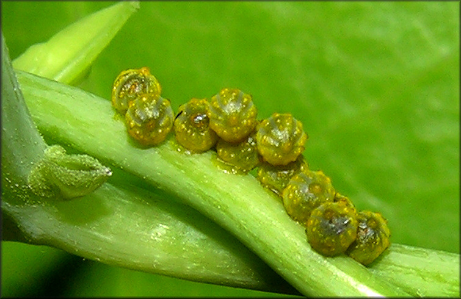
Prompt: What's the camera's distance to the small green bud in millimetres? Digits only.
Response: 25

